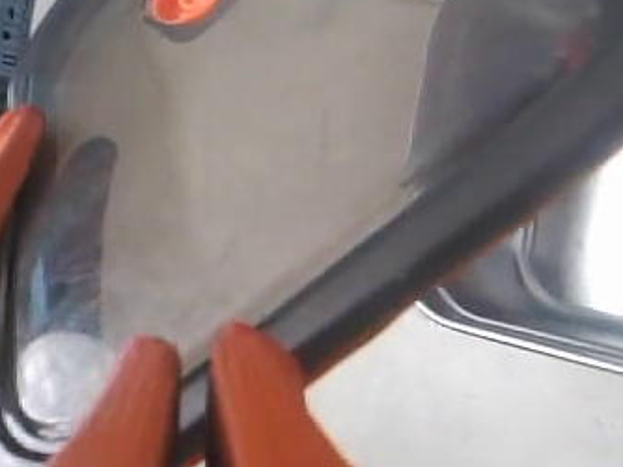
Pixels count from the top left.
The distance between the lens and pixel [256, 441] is 0.091 m.
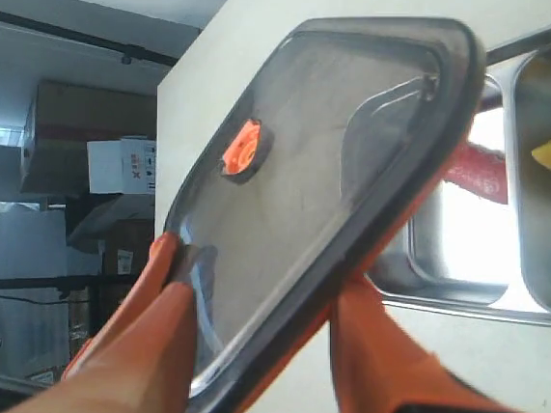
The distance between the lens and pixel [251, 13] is 0.667 m.
